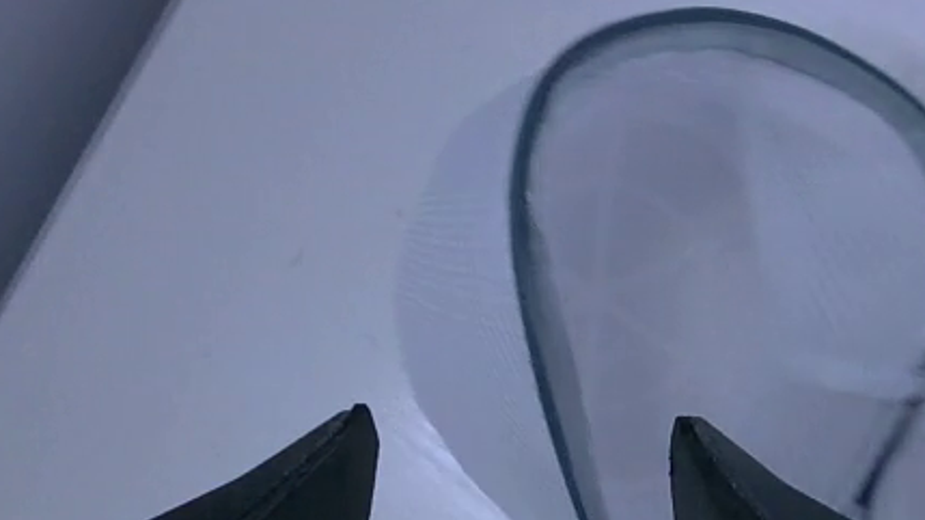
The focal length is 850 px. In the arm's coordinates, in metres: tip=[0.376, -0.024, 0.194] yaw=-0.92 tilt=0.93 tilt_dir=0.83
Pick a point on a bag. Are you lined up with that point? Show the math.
Bag: at (729, 285)
Going straight down, the gripper lands at: (653, 389)
Gap right in the picture ≈ 0.029 m
Gap up in the picture ≈ 0.040 m
Picture right, in the arm's axes = (cos(yaw), sin(yaw)) = (cos(-0.92), sin(-0.92)) = (0.606, -0.796)
Picture up, in the arm's axes = (-sin(yaw), cos(yaw)) = (0.796, 0.606)
Move = gap right · picture right + gap up · picture up = 0.029 · (0.606, -0.796) + 0.040 · (0.796, 0.606) = (0.049, 0.001) m
Target = tip + move = (0.376, -0.024) + (0.049, 0.001) = (0.425, -0.023) m
Length of the move = √(0.049² + 0.001²) = 0.049 m
Lined up (within 0.02 m)? 0.049 ≥ 0.02, so no
